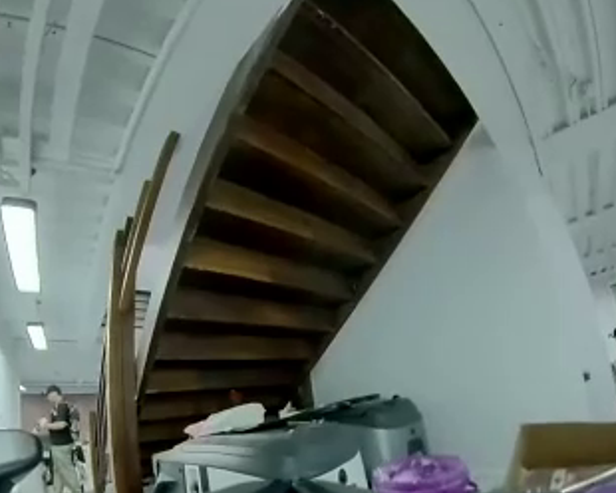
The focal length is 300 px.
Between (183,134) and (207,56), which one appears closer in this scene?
(207,56)

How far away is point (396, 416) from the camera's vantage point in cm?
119.0

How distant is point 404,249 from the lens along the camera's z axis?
1.872 meters

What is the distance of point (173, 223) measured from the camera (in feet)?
4.068

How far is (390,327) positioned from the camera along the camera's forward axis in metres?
1.789

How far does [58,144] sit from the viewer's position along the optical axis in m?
1.146

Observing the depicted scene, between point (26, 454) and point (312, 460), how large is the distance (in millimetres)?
707

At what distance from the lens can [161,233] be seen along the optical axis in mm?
1601

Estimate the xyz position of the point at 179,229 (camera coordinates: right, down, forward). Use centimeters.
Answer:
(-51.0, -8.2, 116.6)

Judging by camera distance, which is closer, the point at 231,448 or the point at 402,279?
the point at 231,448

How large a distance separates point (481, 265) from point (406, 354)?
26.51 inches

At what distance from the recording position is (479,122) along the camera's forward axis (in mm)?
1703

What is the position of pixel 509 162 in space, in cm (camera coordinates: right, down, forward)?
(120.4, -56.2, 168.9)

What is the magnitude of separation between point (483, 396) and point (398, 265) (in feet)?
3.016

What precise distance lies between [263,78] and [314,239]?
765 millimetres

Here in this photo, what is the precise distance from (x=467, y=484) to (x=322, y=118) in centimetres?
132.6

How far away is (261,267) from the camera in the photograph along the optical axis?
150.2cm

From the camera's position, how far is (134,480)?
1.101 metres

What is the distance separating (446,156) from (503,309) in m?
0.949

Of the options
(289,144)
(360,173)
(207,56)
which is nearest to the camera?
(207,56)

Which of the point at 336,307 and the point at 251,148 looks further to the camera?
the point at 336,307

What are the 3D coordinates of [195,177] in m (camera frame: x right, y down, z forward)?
(-0.430, -0.279, 1.155)

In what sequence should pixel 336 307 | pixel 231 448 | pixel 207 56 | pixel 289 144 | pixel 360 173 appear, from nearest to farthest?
1. pixel 231 448
2. pixel 207 56
3. pixel 289 144
4. pixel 360 173
5. pixel 336 307
